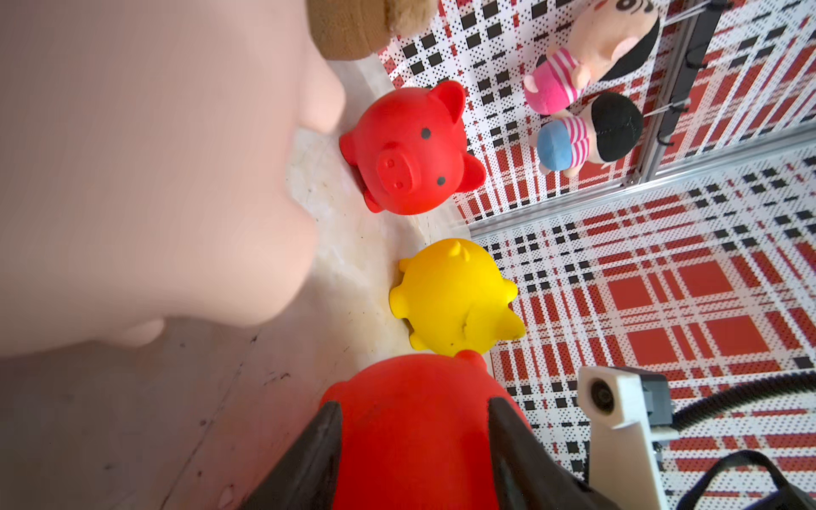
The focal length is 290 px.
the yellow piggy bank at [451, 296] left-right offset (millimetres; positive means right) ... 35
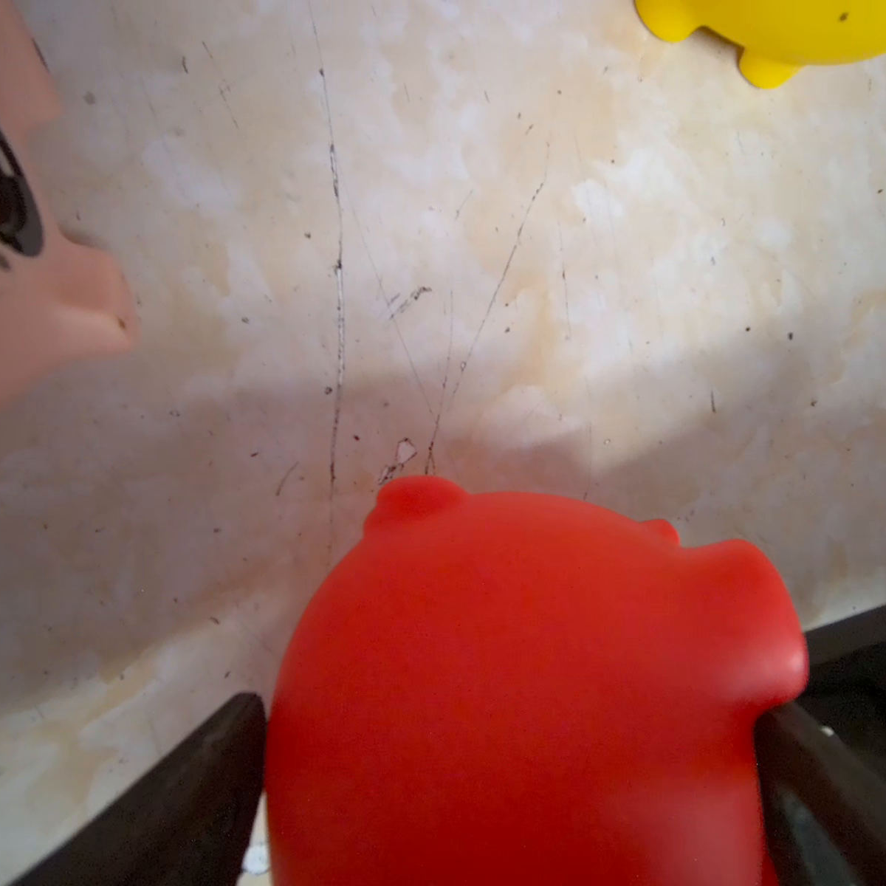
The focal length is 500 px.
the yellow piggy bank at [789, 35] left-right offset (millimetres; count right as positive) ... 94
